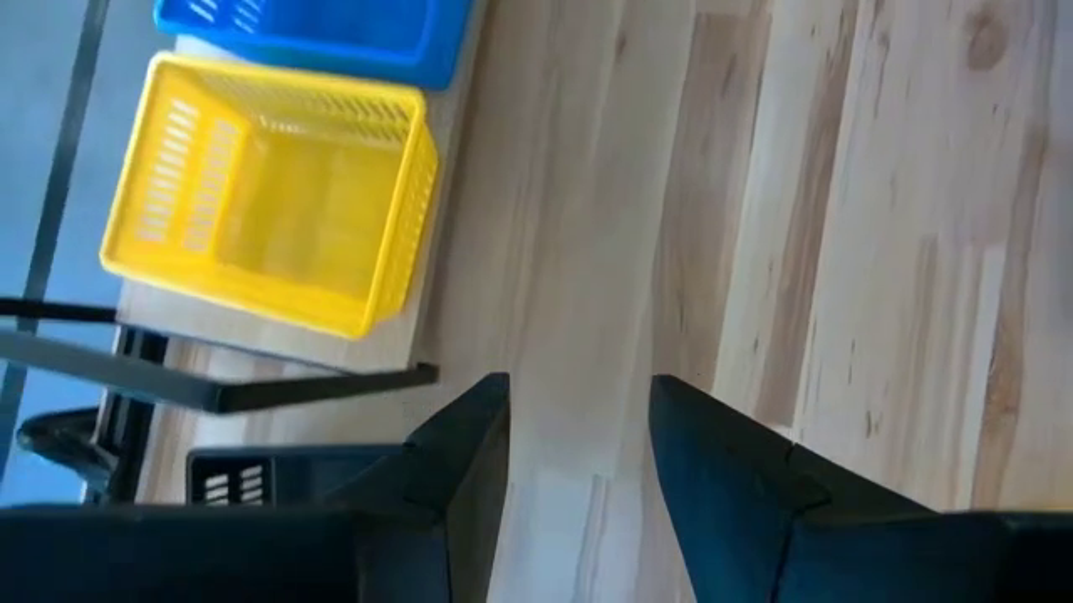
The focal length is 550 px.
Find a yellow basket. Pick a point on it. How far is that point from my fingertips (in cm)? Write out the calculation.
Where the fingertips would meet: at (590, 401), depth ≈ 11.0 cm
Yellow basket: at (270, 208), depth ≈ 32.2 cm
Ahead = object depth - fingertip depth = 32.2 - 11.0 = 21.2 cm
Right of the fingertips ≈ -17.1 cm
Down from the fingertips ≈ -7.8 cm
Distance = sqrt(ahead^2 + right^2 + down^2) = sqrt(21.2^2 + (-17.1)^2 + (-7.8)^2) = 28.3 cm
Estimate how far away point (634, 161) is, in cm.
32.2
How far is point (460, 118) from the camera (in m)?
0.31
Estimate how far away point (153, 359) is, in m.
0.37
